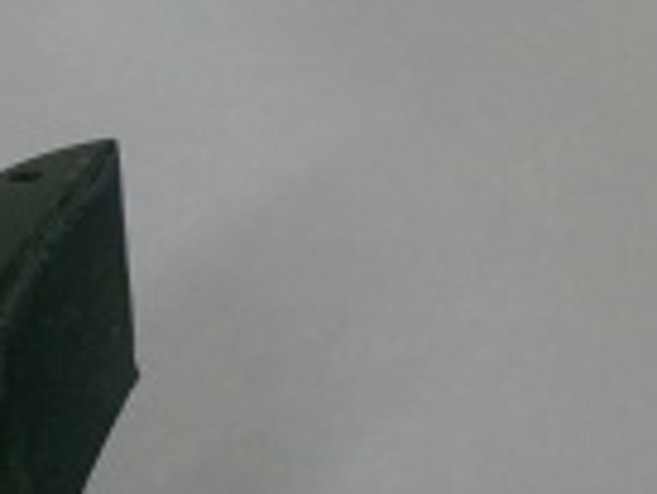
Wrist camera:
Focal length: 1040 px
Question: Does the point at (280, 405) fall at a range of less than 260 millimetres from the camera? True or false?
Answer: True

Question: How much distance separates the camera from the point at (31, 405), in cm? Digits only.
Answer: 8.0

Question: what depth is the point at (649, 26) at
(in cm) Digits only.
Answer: 25.4

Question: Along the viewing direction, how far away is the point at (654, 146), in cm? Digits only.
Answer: 23.2

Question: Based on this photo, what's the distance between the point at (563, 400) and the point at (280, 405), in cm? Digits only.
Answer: 5.3

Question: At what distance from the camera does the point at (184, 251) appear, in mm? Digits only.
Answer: 180

